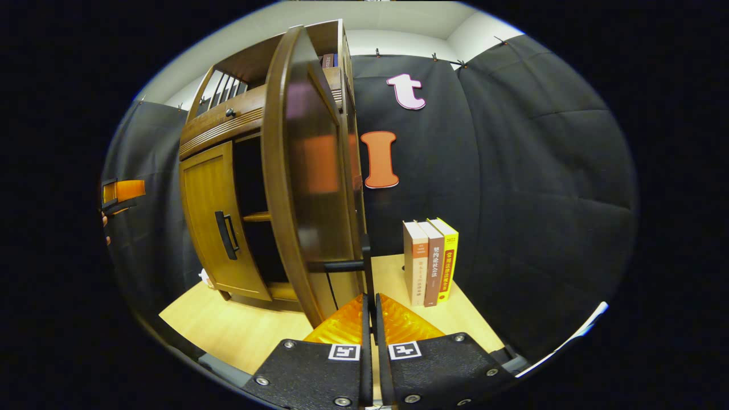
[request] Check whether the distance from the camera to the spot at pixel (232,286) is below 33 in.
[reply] yes
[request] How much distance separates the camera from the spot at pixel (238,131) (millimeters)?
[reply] 333 mm or so.
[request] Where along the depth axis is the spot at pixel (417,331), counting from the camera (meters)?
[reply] The camera is 0.076 m from the spot at pixel (417,331).
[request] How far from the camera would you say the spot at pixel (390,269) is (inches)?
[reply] Somewhere near 31.4 in.
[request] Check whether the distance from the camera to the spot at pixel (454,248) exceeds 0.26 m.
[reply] yes
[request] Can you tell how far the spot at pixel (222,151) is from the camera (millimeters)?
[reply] Depth: 350 mm.
